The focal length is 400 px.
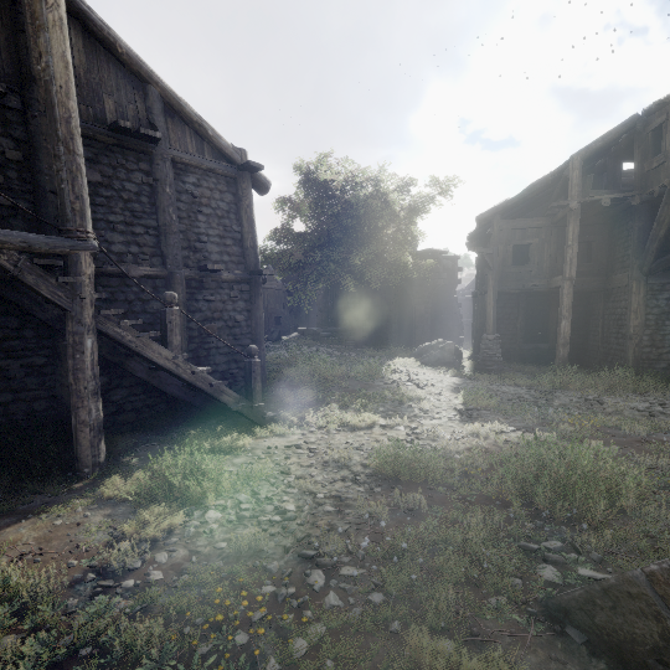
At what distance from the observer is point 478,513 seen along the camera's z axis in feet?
15.9

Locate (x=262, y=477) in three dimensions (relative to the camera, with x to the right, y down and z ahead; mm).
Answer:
(-1156, 2260, 6180)

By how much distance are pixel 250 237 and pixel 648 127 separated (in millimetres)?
14317

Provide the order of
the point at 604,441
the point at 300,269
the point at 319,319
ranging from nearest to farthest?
the point at 604,441 < the point at 300,269 < the point at 319,319

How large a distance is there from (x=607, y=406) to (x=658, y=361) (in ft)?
17.2

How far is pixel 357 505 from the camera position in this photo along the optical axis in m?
5.04

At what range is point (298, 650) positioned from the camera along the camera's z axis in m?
2.90

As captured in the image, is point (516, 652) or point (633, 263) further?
point (633, 263)

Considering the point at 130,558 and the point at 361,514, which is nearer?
the point at 130,558

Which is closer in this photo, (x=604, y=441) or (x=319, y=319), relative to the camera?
(x=604, y=441)

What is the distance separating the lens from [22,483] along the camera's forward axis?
20.0ft

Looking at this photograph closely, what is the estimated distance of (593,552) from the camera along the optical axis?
405 centimetres

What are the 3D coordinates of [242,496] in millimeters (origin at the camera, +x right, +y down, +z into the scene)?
(-1296, 2269, 5432)

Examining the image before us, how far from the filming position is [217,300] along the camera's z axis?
10707 mm

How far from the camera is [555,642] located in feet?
9.90

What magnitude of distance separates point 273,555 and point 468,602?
1.99m

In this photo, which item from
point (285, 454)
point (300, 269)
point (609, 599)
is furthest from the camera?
point (300, 269)

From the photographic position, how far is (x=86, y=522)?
4875 millimetres

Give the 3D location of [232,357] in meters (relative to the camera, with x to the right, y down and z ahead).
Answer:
(-2.90, 0.67, 11.15)

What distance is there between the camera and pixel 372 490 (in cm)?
573

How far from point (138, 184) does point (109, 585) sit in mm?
8479

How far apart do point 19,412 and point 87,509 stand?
3621 mm

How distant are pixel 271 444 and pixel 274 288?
36.8 m
